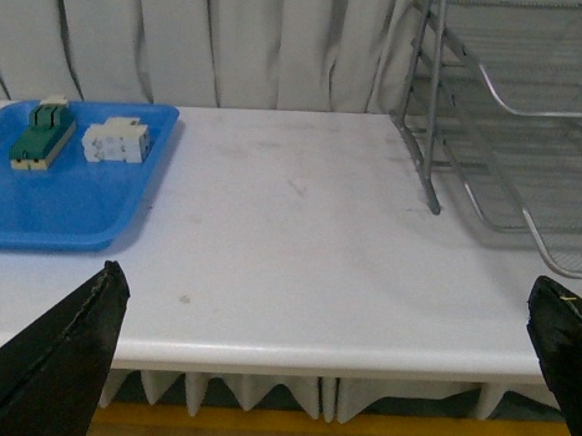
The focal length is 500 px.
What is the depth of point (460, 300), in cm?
45.7
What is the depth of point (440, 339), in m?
0.419
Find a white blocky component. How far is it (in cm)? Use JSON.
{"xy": [121, 140], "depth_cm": 65.1}
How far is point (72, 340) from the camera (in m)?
0.079
